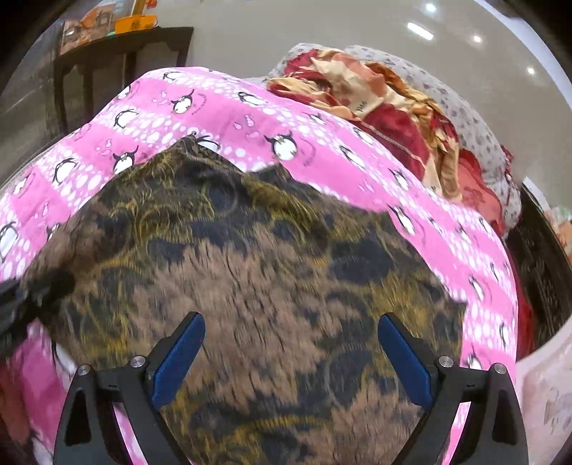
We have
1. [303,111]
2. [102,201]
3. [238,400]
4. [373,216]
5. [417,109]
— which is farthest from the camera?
[417,109]

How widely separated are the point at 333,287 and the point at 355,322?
38mm

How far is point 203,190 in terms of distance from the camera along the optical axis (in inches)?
8.71

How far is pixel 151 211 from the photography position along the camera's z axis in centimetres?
18.3

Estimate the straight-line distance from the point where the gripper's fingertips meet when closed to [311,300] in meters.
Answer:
0.056

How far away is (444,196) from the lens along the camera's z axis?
2.005ft

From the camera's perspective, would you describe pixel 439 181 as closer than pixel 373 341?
No

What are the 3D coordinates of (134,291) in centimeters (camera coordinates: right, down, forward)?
(-11.9, 3.2, 14.0)

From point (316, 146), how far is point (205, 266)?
21.5 cm

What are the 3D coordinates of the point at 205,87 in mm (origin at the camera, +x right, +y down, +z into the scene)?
(-136, -267, 270)

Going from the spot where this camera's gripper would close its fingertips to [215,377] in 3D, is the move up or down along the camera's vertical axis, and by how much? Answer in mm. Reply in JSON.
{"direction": "down", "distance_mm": 50}

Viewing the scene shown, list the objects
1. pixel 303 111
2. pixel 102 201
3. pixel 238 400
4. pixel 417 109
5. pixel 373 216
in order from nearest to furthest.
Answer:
pixel 238 400 < pixel 102 201 < pixel 373 216 < pixel 303 111 < pixel 417 109

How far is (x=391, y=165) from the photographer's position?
1.194 ft

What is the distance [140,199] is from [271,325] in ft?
0.586

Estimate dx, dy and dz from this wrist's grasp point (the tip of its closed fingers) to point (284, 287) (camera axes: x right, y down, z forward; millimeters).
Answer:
(-4, -6, 51)

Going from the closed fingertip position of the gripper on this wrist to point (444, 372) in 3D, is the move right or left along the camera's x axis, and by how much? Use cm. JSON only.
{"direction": "right", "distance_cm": 5.5}

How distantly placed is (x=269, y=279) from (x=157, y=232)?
111mm

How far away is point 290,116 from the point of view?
29.9 centimetres

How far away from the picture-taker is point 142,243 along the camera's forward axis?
16.3cm

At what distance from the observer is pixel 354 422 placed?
13.5cm

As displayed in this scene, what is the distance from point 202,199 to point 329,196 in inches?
5.54

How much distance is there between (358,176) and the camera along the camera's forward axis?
0.891 feet

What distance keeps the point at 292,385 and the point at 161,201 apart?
20.7 cm

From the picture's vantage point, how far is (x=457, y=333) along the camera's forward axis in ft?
0.662

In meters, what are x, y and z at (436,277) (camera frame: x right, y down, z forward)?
(0.184, 0.033, 0.227)

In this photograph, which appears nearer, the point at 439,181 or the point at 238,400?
the point at 238,400

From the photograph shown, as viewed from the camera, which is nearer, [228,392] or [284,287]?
[228,392]
